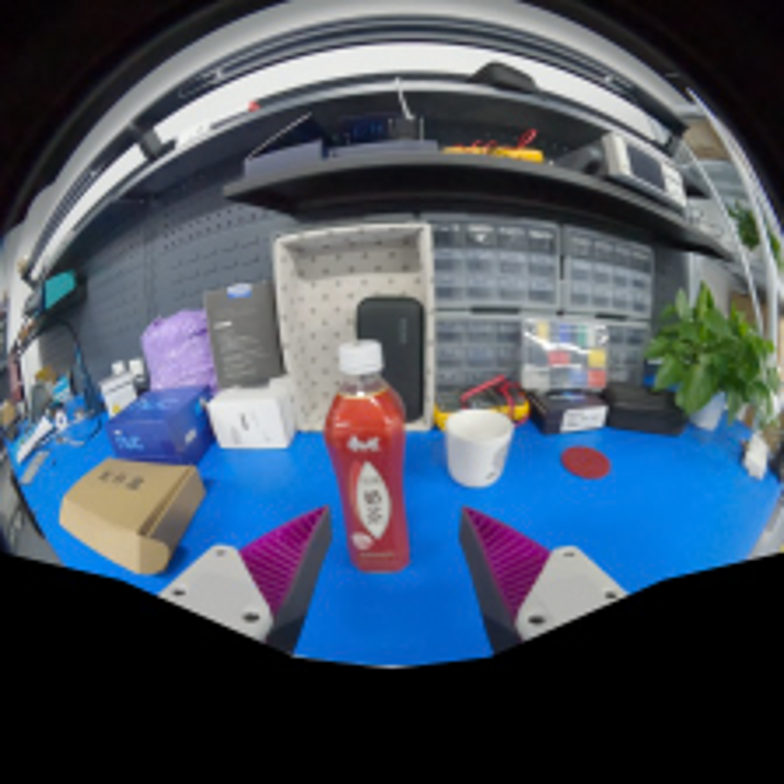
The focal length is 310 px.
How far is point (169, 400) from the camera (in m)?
0.46
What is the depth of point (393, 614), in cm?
22.3
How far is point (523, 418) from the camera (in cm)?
52.7
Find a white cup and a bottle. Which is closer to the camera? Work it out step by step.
White cup: at (474, 446), depth ~ 35.1 cm
Bottle: at (365, 421), depth ~ 20.5 cm
Depths: 20.5 < 35.1
Closer to the camera: bottle
